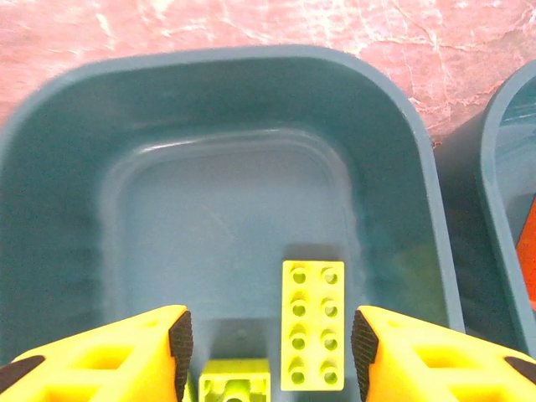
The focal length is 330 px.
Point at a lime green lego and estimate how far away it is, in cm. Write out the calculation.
Location: (313, 284)
Endpoints: (281, 325), (343, 325)
Span in pixels = 343 - 281 = 62 px
Actual span ≈ 3.2 cm
Depth = focal length * actual span / span in pixels = 330 * 3.2 / 62 = 17.0 cm
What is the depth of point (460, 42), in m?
0.201
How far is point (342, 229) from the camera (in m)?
0.180
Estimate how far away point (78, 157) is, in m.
0.155
